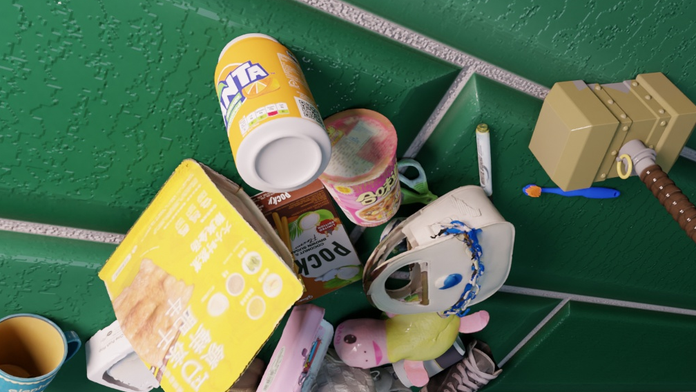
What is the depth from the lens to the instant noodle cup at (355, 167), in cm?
69.2
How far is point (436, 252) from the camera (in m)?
0.772
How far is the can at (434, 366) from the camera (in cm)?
106.8
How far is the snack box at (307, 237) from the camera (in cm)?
78.0
